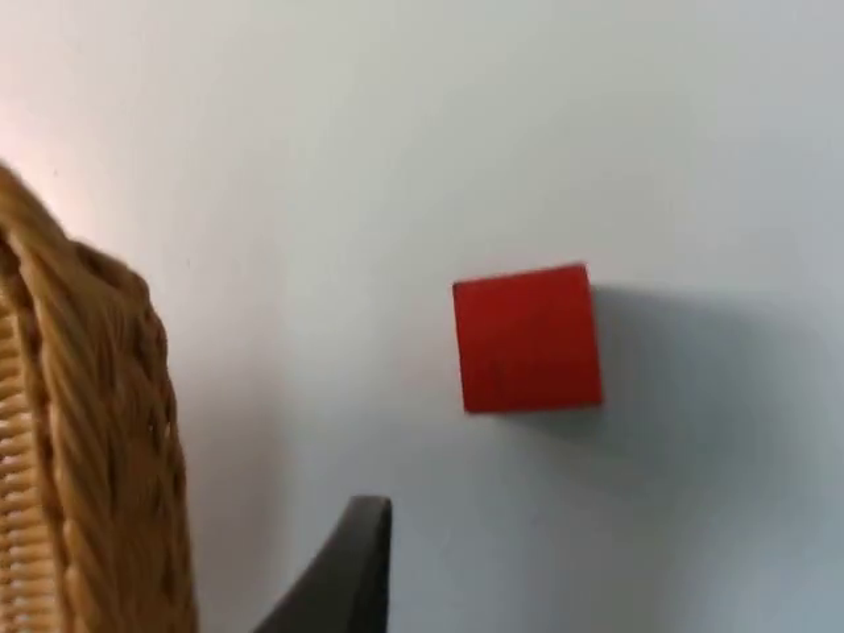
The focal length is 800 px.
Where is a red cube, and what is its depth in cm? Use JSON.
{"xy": [528, 338], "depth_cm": 28.5}
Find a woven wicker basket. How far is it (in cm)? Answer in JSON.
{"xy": [79, 449], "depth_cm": 19.7}
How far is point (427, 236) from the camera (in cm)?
35.1
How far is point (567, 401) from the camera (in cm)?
27.9
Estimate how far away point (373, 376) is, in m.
0.349
